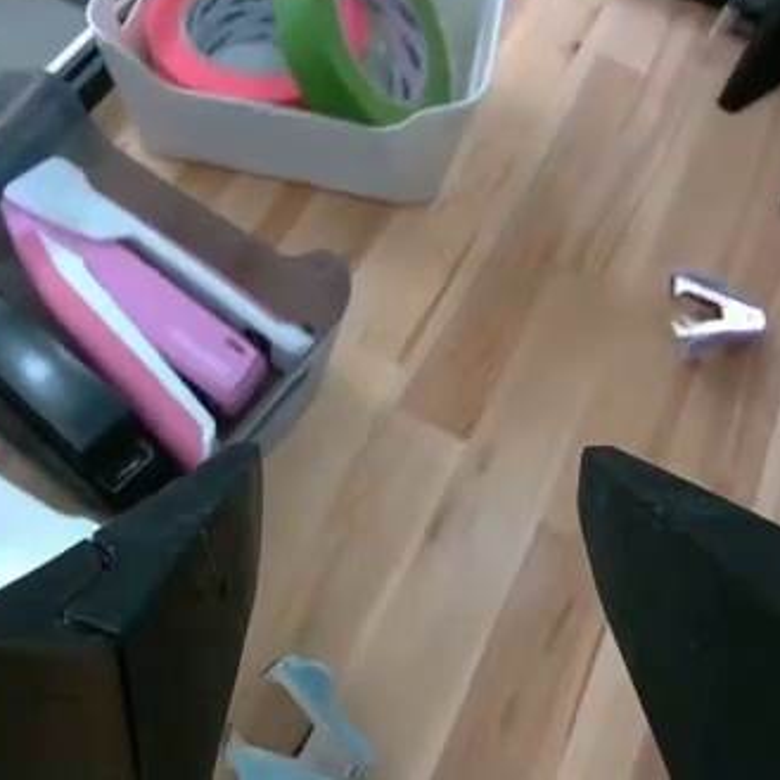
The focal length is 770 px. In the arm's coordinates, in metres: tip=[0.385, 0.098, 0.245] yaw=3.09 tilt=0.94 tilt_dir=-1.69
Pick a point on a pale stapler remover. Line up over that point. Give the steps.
Pale stapler remover: at (328, 736)
Going straight down, the gripper lands at: (331, 731)
Offset right in the picture ≈ -0.001 m
Offset up in the picture ≈ -0.002 m
Picture right, in the arm's axes = (cos(yaw), sin(yaw)) = (cos(3.09), sin(3.09)) = (-0.999, 0.052)
Picture up, in the arm's axes = (-sin(yaw), cos(yaw)) = (-0.052, -0.999)
Move = offset right · picture right + offset up · picture up = -0.001 · (-0.999, 0.052) + (-0.002) · (-0.052, -0.999) = (0.001, 0.002) m
Target = tip + move = (0.385, 0.098) + (0.001, 0.002) = (0.386, 0.100) m
Distance to move = √(0.001² + 0.002²) = 0.002 m
Already lined up (within 0.02 m)? 0.002 < 0.02, so yes
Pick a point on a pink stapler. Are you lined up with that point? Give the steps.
Pink stapler: at (141, 316)
Going straight down, the gripper lands at: (331, 731)
Offset right in the picture ≈ -0.091 m
Offset up in the picture ≈ 0.166 m
Picture right, in the arm's axes = (cos(yaw), sin(yaw)) = (cos(3.09), sin(3.09)) = (-0.999, 0.052)
Picture up, in the arm's axes = (-sin(yaw), cos(yaw)) = (-0.052, -0.999)
Move = offset right · picture right + offset up · picture up = -0.091 · (-0.999, 0.052) + 0.166 · (-0.052, -0.999) = (0.082, -0.171) m
Target = tip + move = (0.385, 0.098) + (0.082, -0.171) = (0.467, -0.073) m
Distance to move = √(0.082² + (-0.171)²) = 0.190 m
Lined up (within 0.02 m)? 0.190 ≥ 0.02, so no
